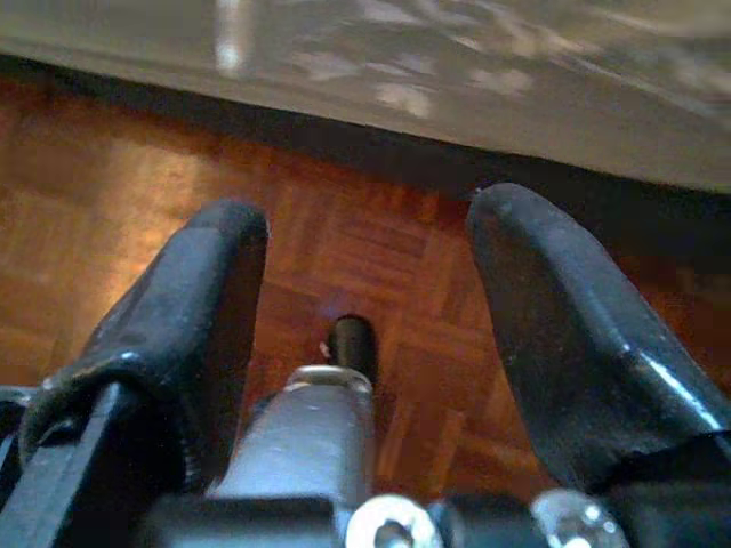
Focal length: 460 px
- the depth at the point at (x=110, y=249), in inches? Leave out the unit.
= 27.3
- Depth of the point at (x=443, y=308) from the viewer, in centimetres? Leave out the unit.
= 66.5
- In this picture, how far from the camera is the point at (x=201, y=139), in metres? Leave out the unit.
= 0.673
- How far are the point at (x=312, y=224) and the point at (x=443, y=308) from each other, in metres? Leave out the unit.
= 0.227
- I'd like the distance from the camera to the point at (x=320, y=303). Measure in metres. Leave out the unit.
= 0.683
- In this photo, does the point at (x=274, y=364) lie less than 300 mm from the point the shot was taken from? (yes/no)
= no
